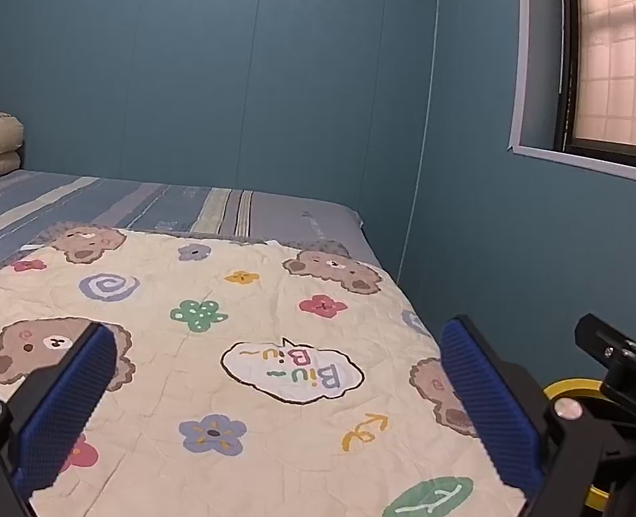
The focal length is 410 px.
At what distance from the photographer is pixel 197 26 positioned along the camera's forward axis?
64.13 inches

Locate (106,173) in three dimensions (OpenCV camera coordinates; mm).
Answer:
(-1071, -416, 1831)

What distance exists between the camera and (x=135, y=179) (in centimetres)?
185.5

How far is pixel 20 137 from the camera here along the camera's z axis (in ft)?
5.34

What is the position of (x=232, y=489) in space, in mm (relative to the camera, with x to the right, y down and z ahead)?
(-78, 233, 351)

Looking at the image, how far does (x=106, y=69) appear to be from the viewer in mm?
1651

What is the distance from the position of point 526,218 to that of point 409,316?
52.0 cm

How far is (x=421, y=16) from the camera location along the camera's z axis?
66.22 inches

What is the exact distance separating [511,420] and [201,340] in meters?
0.58

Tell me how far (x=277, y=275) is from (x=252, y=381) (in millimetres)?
340

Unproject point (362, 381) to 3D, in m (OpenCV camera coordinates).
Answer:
(0.065, 0.174, 0.556)

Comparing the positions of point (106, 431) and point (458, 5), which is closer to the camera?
point (106, 431)

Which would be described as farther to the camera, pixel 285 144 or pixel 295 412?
pixel 285 144

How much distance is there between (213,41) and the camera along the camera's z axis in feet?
5.45

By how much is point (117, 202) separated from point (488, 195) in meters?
1.35

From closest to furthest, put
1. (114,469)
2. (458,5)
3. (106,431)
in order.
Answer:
(114,469) → (106,431) → (458,5)

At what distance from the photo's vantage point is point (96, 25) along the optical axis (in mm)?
1564

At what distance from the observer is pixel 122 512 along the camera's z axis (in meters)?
0.29

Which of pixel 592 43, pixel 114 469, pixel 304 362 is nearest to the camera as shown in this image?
pixel 114 469

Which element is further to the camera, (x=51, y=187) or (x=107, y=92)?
(x=107, y=92)

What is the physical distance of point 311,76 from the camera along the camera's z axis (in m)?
1.76

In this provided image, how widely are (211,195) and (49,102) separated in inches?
42.21

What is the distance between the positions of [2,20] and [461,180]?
8.307ft
